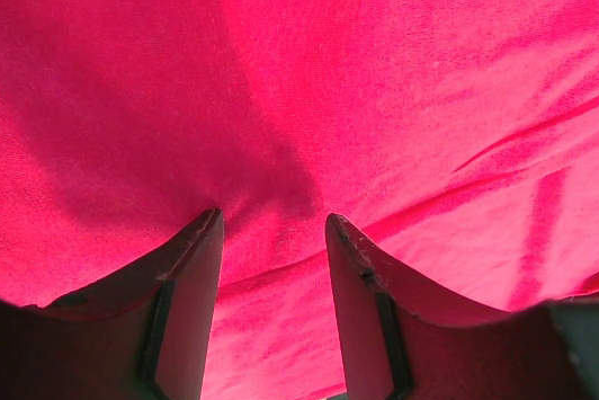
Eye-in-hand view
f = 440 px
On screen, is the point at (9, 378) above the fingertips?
No.
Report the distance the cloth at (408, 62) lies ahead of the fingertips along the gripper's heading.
Approximately 3.5 centimeters.
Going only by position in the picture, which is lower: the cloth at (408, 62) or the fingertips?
The fingertips.
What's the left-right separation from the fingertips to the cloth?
Right by 4.3 centimeters.
